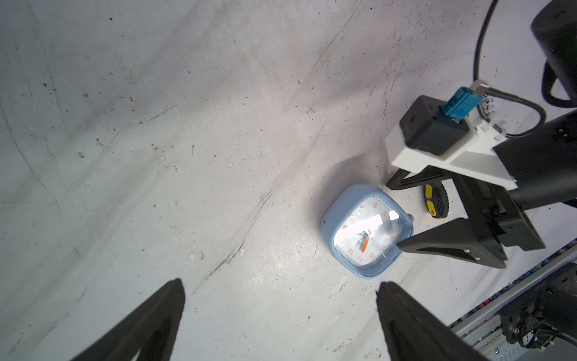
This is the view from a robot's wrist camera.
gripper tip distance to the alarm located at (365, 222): 6.8 in
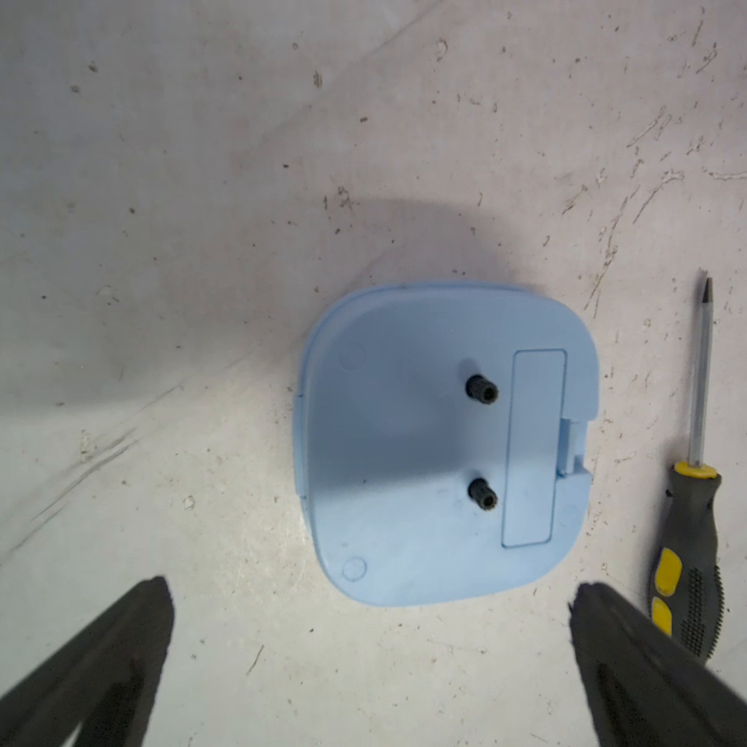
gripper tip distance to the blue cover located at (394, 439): 1.5 in
